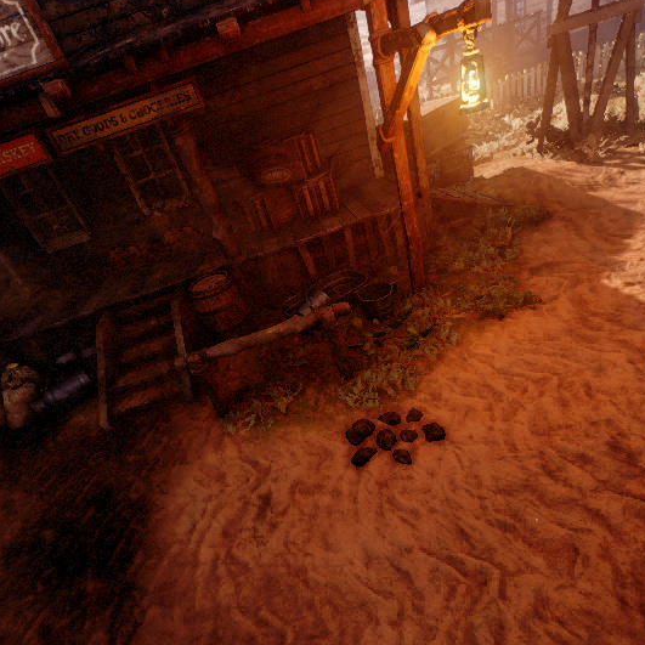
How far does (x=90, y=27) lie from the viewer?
5.80 metres

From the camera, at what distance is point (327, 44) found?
647 centimetres

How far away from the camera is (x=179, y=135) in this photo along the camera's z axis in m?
5.06

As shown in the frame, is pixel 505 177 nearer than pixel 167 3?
No

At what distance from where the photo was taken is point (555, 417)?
134 inches

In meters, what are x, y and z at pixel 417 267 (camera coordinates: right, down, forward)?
(1.30, -0.75, 5.44)

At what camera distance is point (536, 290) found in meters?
5.02

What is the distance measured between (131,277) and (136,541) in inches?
178

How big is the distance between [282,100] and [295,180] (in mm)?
1564

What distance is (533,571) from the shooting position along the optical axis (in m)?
2.51

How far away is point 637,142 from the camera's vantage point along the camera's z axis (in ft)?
26.9

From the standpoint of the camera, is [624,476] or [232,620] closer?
[232,620]

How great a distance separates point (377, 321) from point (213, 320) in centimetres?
231

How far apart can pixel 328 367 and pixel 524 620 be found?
3.00m

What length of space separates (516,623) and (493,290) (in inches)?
145

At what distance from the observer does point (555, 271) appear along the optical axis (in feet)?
17.4

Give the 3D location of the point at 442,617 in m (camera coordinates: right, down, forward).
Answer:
(0.75, 1.86, 2.42)

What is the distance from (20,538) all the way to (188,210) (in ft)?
18.3

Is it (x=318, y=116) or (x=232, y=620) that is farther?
(x=318, y=116)

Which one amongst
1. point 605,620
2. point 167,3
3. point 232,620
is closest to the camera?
point 605,620

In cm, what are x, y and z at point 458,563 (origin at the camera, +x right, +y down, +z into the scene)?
(94, 166, 267)

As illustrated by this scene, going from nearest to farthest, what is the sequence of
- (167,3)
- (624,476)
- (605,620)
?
(605,620), (624,476), (167,3)

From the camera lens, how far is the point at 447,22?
3.14 metres
